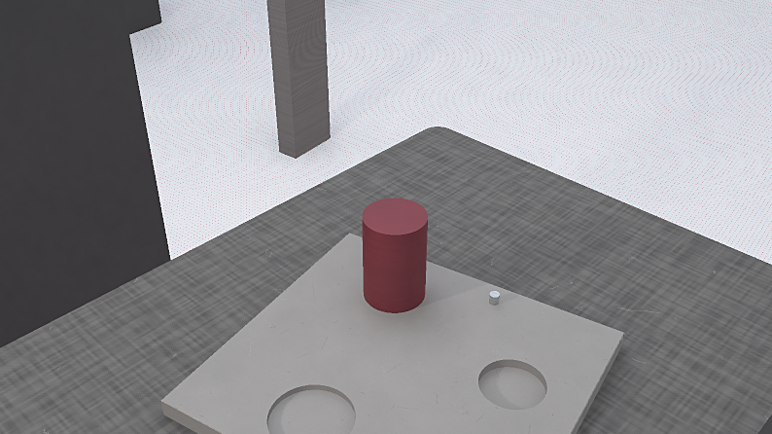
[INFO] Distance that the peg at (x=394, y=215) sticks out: 0.064 m
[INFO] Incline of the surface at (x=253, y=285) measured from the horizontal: 0°
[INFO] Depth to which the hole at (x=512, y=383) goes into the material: 0.006 m
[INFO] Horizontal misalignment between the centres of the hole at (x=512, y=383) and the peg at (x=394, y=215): 0.110 m
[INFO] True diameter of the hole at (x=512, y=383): 0.041 m
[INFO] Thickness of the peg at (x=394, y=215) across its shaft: 0.042 m
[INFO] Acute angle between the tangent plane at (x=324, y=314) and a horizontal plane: 0°
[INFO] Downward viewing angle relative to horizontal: 34°
